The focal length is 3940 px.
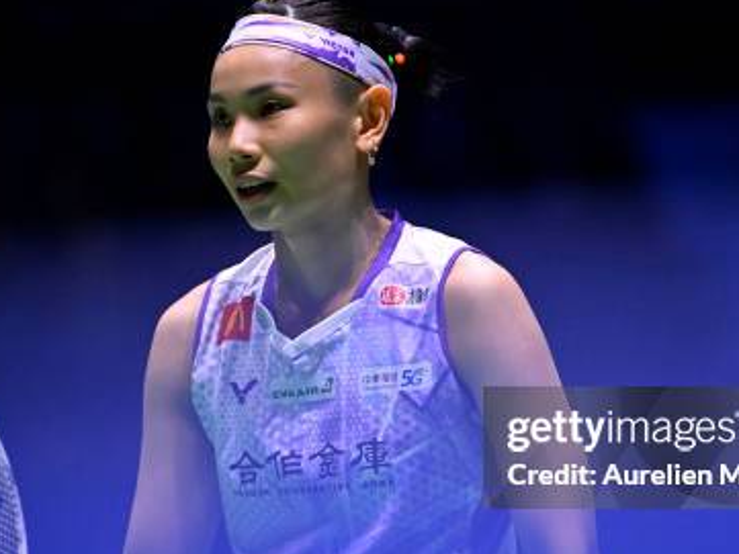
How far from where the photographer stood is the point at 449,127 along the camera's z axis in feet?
29.2

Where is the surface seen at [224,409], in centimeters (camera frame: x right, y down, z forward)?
(-29, 27, 794)

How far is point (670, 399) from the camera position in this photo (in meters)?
8.47

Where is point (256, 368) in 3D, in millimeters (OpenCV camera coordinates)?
(-226, 185, 7913)

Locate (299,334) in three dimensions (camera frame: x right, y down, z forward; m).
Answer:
(-0.14, 0.12, 7.92)

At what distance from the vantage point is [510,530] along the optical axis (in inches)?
310

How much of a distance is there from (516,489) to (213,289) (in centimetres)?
80

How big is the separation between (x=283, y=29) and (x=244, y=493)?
36.7 inches

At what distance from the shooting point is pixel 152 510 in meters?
8.10

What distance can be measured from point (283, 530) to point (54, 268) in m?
1.53

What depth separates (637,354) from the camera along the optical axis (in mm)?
8702

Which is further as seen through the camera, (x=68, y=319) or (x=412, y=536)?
(x=68, y=319)

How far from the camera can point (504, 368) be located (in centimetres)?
769

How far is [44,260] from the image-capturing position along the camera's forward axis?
29.9 ft

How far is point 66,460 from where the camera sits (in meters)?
8.79

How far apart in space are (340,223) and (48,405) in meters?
1.30

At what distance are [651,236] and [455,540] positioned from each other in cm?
140

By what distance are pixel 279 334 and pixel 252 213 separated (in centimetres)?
25

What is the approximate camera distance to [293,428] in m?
7.86
